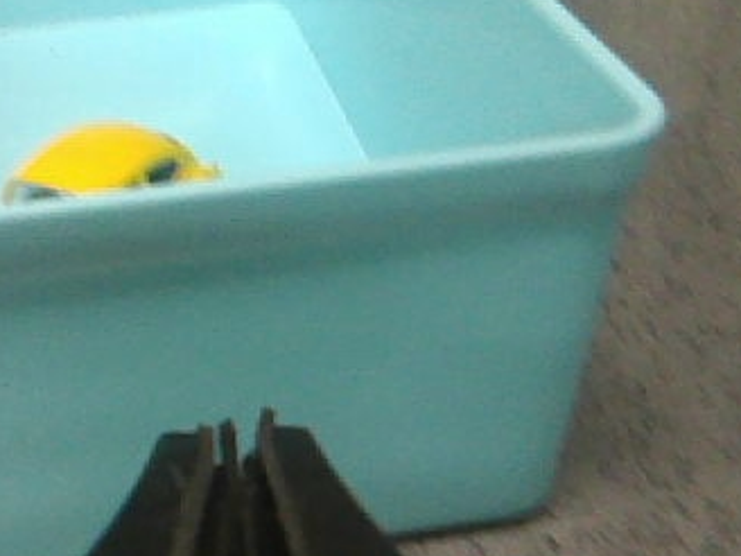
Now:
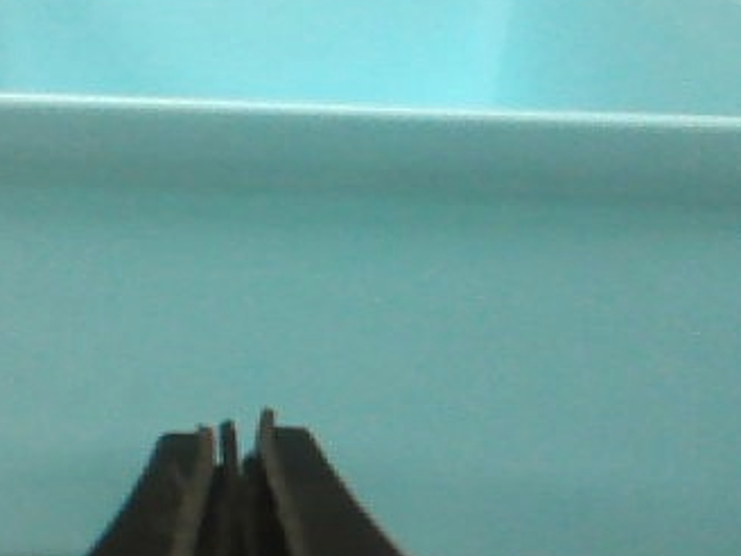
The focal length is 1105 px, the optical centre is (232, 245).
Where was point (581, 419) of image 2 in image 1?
[357, 425]
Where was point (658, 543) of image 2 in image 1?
[440, 500]
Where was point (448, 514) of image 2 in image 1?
hidden
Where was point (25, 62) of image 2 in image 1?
out of view
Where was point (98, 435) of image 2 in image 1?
out of view
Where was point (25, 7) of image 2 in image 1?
out of view
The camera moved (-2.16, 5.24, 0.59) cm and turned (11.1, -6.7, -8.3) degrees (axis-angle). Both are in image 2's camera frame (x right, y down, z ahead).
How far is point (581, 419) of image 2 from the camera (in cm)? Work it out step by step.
In image 1: (357, 425)
Lens distortion: small
Corrected for the turn = (357, 425) rotated by (-11.1, 6.7, 8.3) degrees = (455, 688)
Disparity in y = 688 - 419 = 269 px
Pixels from centre = 688 - 245 = 443 px
Depth = (focal length * move down - pixels from centre * move ahead) / disparity = (1105 * 5.24 - 443 * 0.59) / 269 = (5790.2 - 261.37) / 269 = 5528.83 / 269 = 20.6 cm
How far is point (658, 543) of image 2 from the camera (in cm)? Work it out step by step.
In image 1: (440, 500)
Lens distortion: small
Corrected for the turn = (440, 500) rotated by (-11.1, 6.7, 8.3) degrees = (537, 791)
Disparity in y = 791 - 543 = 248 px
Pixels from centre = 791 - 245 = 546 px
Depth = (focal length * move down - pixels from centre * move ahead) / disparity = (1105 * 5.24 - 546 * 0.59) / 248 = (5790.2 - 322.14) / 248 = 5468.06 / 248 = 22.0 cm
